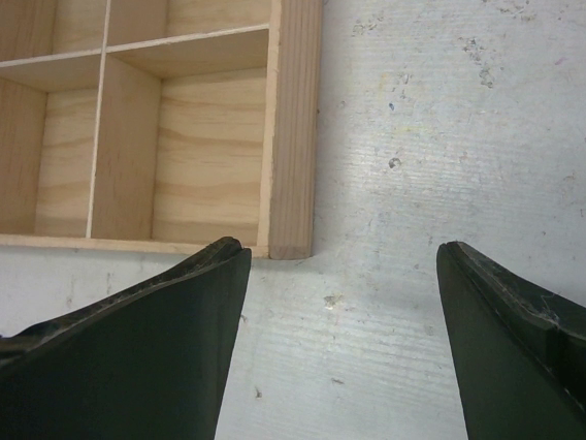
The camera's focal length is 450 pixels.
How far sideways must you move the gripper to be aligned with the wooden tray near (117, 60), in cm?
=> Approximately 13.2 cm left.
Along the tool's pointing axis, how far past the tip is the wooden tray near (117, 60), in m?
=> Roughly 0.144 m ahead of the tips.
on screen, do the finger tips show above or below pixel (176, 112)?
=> The finger tips appear below pixel (176, 112) in the image.
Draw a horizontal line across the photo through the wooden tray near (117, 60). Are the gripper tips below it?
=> Yes.
